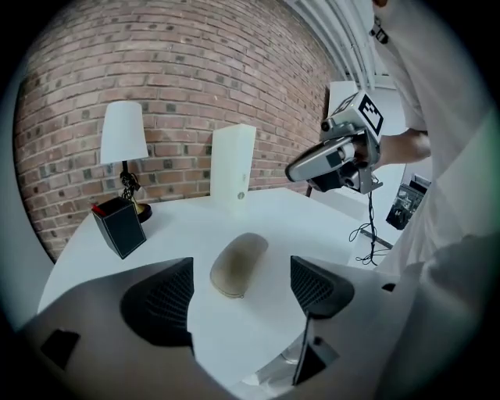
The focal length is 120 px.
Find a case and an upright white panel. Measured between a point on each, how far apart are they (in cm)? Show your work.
Case: at (238, 264), depth ≈ 20.4 cm
Upright white panel: at (232, 163), depth ≈ 38.7 cm
Offset across the image ≈ 24.8 cm
Depth offset = 38.7 − 20.4 = 18.3 cm
Straight-line distance = √(offset across the image² + depth offset²) = √(24.8² + 18.3²) = 30.8 cm
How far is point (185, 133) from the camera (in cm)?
43.3
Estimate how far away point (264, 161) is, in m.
0.757
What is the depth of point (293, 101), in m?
0.693
